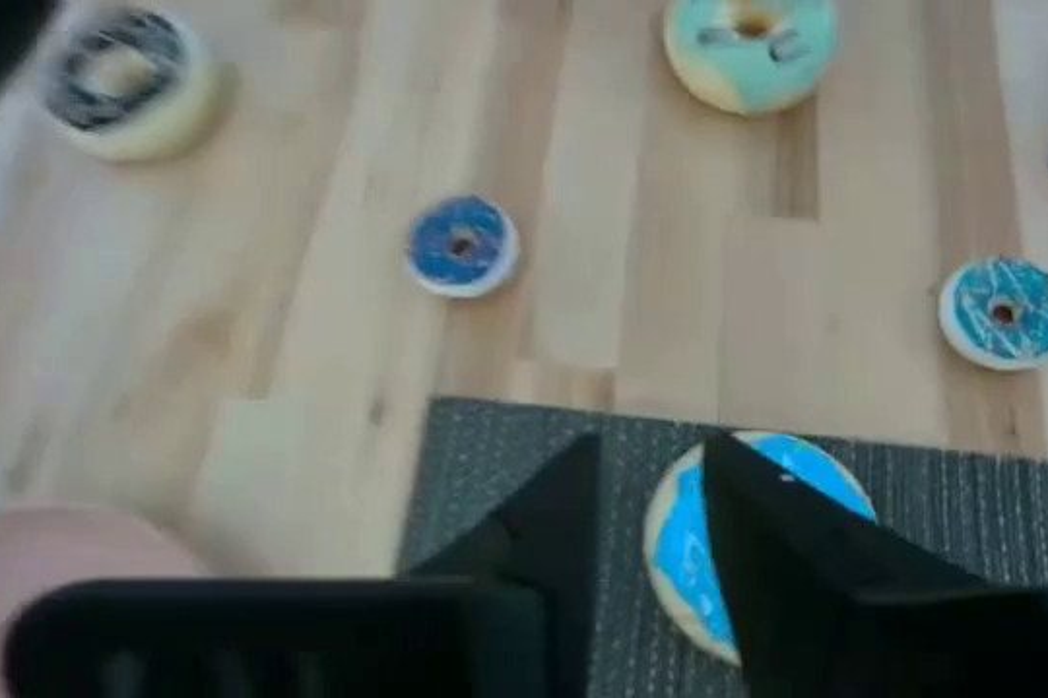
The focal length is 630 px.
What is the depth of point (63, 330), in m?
0.296
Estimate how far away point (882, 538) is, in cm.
6.8
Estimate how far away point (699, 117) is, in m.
0.314
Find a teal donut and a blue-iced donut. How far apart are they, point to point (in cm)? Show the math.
Teal donut: at (748, 49), depth ≈ 29.1 cm
Blue-iced donut: at (1004, 301), depth ≈ 25.5 cm
Gap in the image plane ≈ 15.4 cm
Depth gap = 29.1 - 25.5 = 3.6 cm
Total distance = √(gap in the image plane² + depth gap²) = √(15.4² + 3.6²) = 15.8 cm
